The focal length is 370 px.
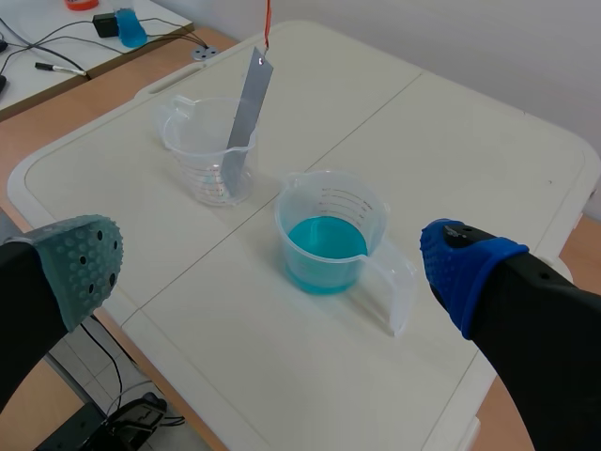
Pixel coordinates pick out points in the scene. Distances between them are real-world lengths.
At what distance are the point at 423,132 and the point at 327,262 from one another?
28.9cm

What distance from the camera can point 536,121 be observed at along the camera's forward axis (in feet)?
1.665

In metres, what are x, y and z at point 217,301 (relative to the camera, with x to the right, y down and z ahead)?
(-0.082, 0.072, 0.343)

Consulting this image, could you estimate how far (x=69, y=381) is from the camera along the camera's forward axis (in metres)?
0.500

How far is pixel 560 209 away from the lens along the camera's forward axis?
41.8cm

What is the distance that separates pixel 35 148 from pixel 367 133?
0.708m

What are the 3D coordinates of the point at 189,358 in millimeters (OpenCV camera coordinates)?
(-99, 115, 311)

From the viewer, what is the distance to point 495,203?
42.0cm

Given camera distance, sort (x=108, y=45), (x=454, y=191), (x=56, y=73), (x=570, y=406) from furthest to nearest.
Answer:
(x=108, y=45) > (x=56, y=73) > (x=454, y=191) > (x=570, y=406)

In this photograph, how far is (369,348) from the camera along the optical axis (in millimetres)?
320

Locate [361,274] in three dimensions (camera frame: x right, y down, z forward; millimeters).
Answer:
(51, 47, 341)

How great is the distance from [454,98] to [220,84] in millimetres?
344

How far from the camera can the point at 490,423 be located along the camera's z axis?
386mm

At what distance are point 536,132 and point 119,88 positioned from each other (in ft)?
2.909

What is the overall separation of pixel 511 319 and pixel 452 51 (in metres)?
0.715

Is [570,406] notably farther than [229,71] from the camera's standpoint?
No

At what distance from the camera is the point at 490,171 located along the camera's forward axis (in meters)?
0.450

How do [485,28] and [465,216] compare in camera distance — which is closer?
[465,216]

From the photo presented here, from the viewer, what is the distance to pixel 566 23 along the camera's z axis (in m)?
0.537

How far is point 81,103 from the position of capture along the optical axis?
0.852m

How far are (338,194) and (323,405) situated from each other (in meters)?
0.177

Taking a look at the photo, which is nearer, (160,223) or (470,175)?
(160,223)

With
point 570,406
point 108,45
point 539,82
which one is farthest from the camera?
point 108,45
